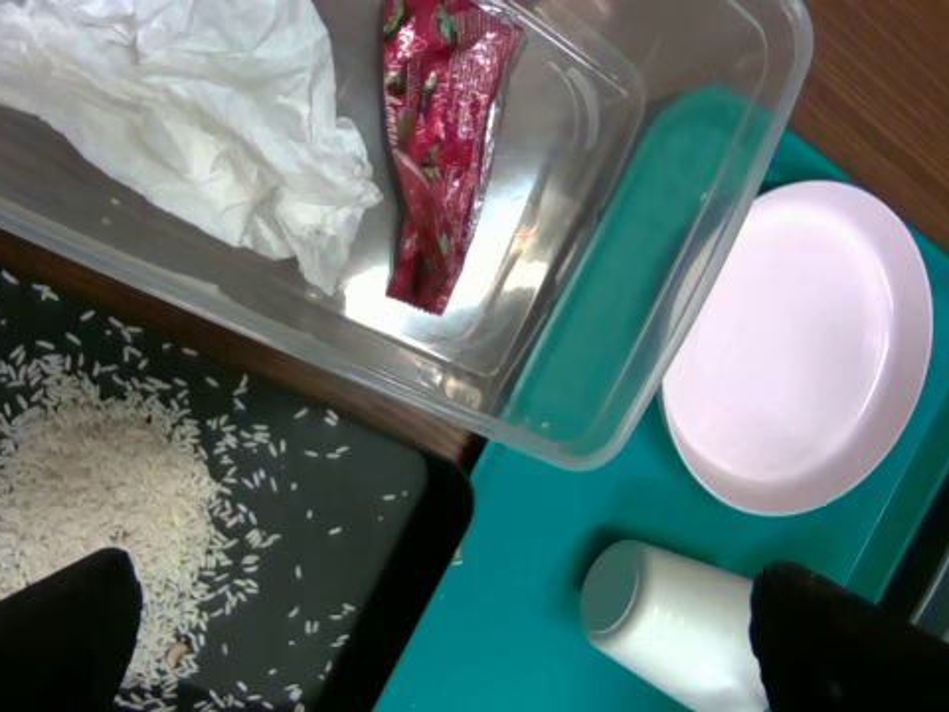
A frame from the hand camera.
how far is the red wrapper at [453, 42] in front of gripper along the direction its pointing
About 21.4 centimeters.
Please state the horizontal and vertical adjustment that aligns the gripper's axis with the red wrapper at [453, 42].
0.2 centimeters to the right, 7.3 centimeters up.
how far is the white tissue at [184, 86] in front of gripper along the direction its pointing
About 18.0 centimeters.
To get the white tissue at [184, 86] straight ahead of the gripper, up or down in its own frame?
Up.
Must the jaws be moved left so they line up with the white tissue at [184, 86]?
Yes.
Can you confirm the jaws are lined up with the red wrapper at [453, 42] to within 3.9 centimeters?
No.
